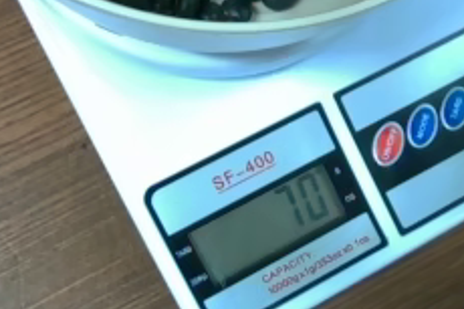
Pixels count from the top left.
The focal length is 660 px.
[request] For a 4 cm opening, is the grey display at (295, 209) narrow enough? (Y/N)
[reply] Y
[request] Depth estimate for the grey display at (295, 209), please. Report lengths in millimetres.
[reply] 225
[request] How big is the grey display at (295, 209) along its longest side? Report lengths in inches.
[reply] 2.0
